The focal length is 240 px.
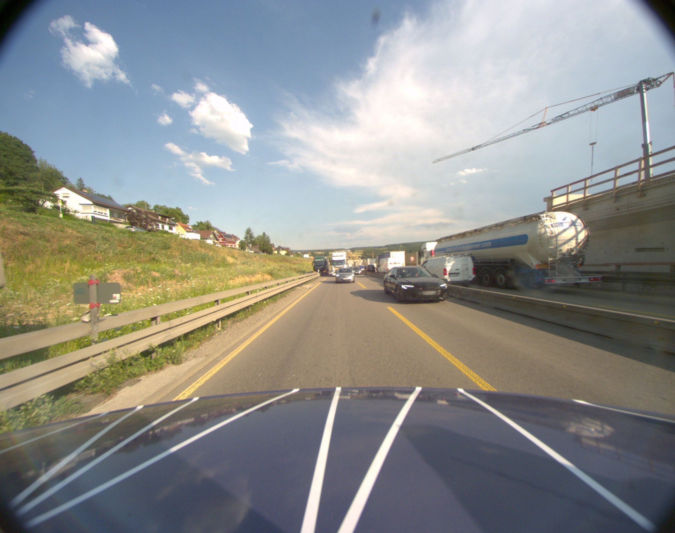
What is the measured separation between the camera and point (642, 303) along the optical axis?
8.42 metres

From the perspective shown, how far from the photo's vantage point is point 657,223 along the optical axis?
12.4 metres

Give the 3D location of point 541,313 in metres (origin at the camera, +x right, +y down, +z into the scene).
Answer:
(5.05, 1.11, 5.91)

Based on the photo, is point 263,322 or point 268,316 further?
point 268,316

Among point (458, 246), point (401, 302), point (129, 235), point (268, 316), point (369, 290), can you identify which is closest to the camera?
point (268, 316)

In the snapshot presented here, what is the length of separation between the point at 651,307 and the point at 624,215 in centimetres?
864

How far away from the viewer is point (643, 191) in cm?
1209

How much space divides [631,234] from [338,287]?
57.7 feet

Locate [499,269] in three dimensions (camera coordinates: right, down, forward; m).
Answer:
(9.38, 0.03, 13.88)

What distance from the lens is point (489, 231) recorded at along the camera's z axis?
561 inches

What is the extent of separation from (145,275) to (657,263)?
92.9 ft

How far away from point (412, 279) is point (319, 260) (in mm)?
37023

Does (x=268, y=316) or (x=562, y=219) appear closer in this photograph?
(x=268, y=316)

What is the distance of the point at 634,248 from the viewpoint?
529 inches

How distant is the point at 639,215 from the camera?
12355mm

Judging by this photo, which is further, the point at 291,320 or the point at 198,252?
the point at 198,252

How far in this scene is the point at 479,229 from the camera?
1510 centimetres

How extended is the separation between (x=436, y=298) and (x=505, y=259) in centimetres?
639

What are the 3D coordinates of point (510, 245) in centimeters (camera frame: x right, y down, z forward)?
(880, -120, 1216)

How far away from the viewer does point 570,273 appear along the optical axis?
10.5 metres

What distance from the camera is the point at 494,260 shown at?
45.4 ft

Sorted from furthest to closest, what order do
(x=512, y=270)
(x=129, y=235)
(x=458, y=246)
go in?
(x=129, y=235) → (x=458, y=246) → (x=512, y=270)

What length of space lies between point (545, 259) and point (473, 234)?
5973mm
